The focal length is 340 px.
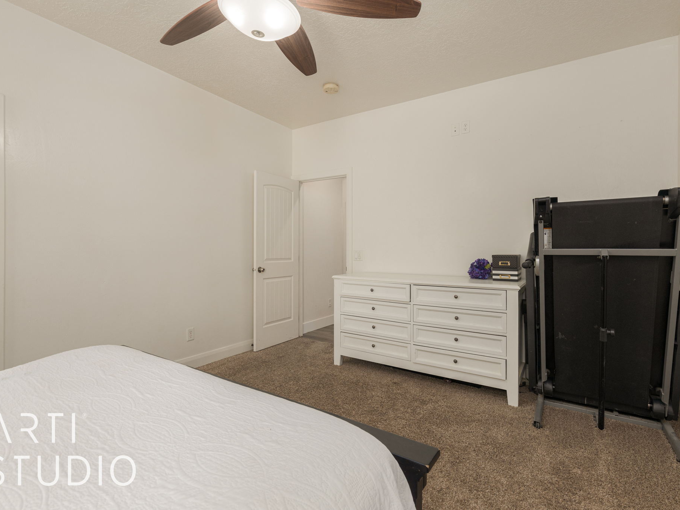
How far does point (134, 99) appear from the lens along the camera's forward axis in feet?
9.08

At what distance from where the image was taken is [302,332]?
4.44 meters

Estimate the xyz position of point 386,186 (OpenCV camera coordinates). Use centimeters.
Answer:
(51, -75, 368)

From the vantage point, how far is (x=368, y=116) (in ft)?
12.5

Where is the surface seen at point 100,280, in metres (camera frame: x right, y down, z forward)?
(-1.83, 0.20, 2.55)

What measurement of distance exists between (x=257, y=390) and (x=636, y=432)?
234 centimetres

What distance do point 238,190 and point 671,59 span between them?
149 inches

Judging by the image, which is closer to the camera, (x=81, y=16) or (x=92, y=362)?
(x=92, y=362)

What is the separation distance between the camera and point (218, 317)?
342 centimetres

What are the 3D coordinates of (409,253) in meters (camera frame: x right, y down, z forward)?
(0.73, -0.02, 3.55)

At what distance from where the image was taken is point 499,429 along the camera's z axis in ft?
6.87

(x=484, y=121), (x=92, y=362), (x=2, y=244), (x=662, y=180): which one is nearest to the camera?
(x=92, y=362)

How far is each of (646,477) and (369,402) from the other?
1515mm

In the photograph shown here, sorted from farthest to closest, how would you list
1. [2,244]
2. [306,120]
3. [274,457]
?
[306,120] → [2,244] → [274,457]

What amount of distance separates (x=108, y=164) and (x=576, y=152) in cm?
375

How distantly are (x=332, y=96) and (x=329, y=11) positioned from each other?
1.82 meters

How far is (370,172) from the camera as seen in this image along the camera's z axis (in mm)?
3785

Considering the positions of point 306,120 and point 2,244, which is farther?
point 306,120

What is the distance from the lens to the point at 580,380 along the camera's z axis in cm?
217

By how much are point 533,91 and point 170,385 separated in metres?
3.45

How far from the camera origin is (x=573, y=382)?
220cm

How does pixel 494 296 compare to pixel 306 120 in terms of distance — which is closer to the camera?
pixel 494 296

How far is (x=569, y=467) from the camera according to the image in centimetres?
173
